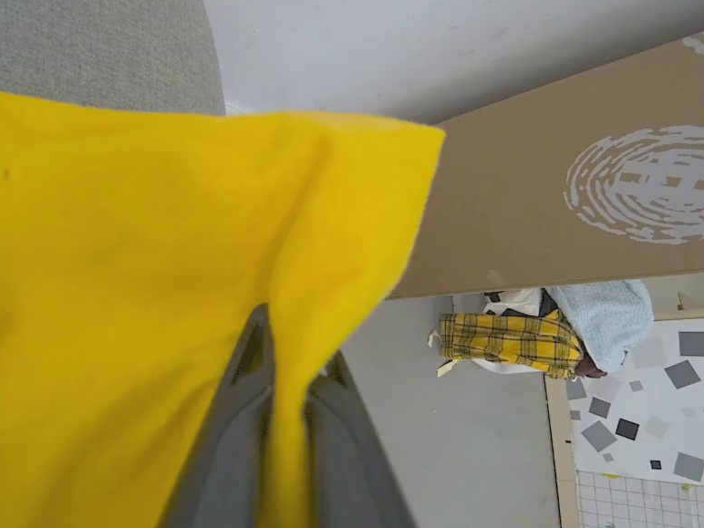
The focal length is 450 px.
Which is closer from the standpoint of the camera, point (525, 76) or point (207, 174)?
point (207, 174)

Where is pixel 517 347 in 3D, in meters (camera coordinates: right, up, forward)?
(0.358, -0.183, 1.049)

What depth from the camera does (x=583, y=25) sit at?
540mm

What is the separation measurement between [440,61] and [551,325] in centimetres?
66.5

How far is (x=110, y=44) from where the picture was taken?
201 millimetres

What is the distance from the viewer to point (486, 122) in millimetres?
607

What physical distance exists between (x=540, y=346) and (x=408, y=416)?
0.319 m

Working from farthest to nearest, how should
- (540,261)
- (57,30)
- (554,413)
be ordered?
(554,413) → (540,261) → (57,30)

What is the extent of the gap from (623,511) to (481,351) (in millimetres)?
987

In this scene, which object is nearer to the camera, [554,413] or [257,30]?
[257,30]

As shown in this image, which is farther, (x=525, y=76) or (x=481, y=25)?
(x=525, y=76)

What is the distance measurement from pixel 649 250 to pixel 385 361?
22.89 inches

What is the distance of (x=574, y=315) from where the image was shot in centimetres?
101.6

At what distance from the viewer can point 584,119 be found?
1.763ft

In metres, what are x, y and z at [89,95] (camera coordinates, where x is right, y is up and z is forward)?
(-0.117, 0.076, 0.185)

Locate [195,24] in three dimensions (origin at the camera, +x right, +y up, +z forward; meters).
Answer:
(-0.096, 0.149, 0.265)

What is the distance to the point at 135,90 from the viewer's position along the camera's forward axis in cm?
20.8

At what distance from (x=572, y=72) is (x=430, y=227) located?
0.281 m

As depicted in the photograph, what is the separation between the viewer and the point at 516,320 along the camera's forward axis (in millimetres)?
1065

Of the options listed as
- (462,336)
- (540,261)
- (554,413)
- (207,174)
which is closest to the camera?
(207,174)

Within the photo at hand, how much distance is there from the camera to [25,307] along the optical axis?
0.129 meters

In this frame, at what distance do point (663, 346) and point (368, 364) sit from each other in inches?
45.23

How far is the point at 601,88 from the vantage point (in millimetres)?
527
